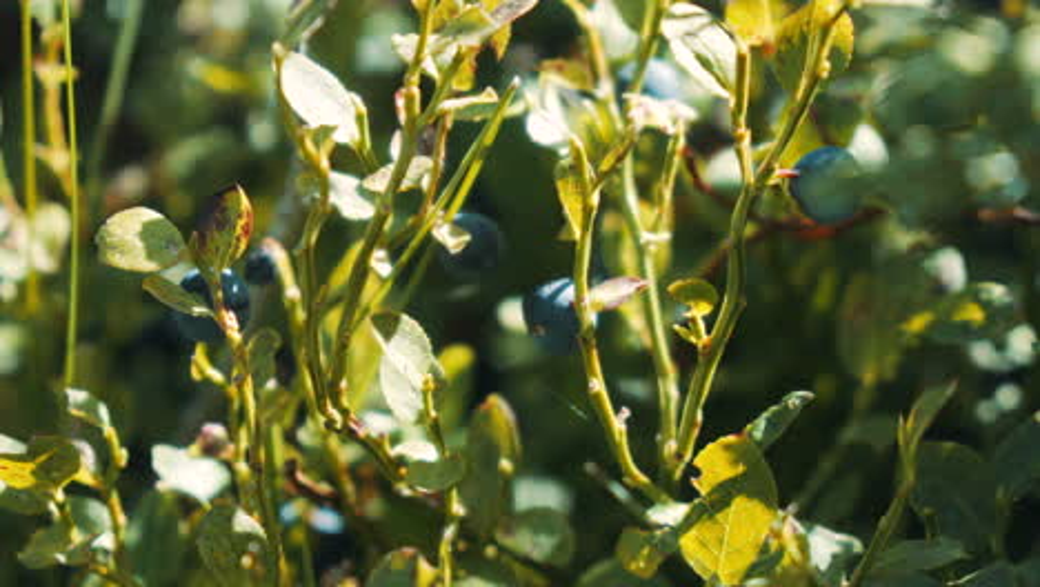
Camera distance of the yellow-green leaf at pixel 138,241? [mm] 185 mm
